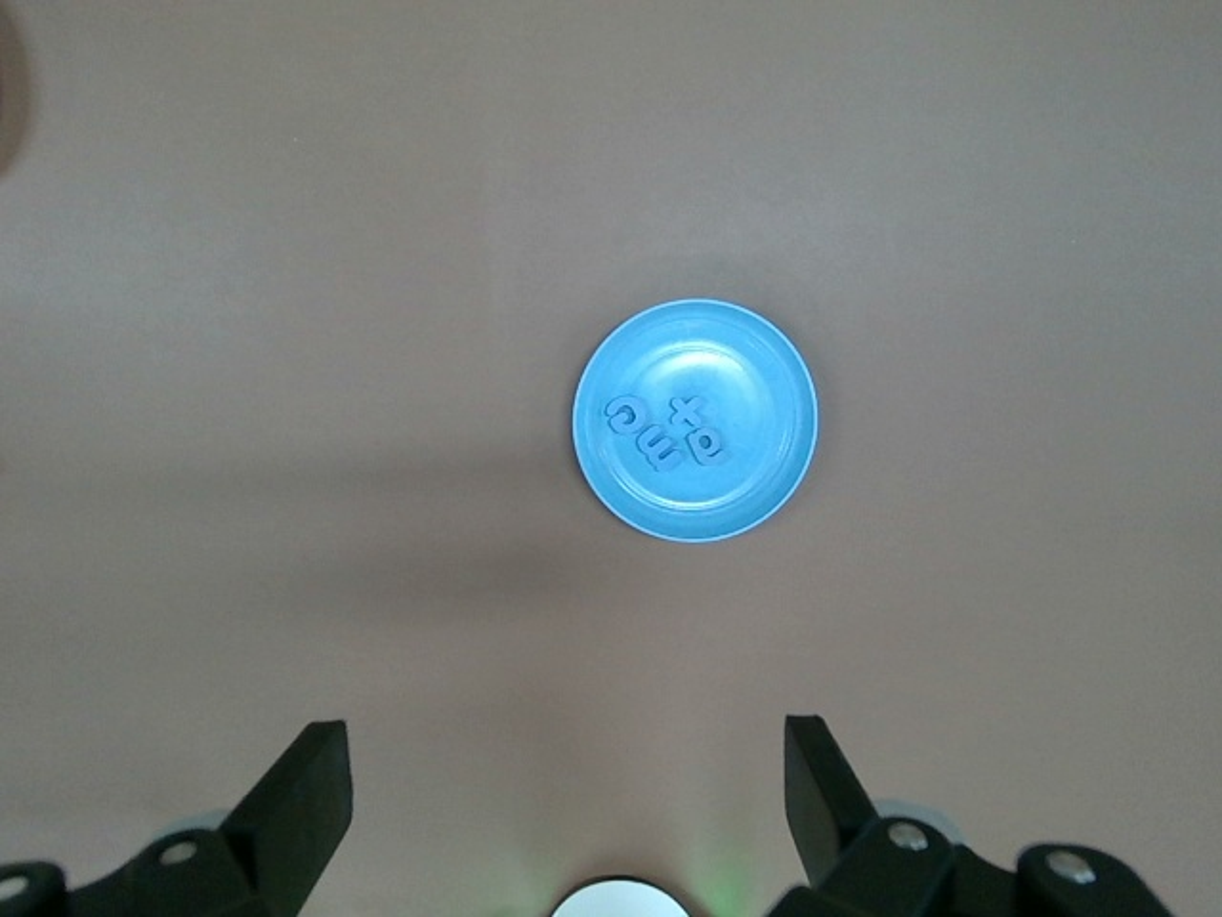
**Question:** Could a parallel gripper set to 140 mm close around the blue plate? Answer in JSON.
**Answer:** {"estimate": false}

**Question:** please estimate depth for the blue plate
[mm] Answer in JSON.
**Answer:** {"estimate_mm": 611}

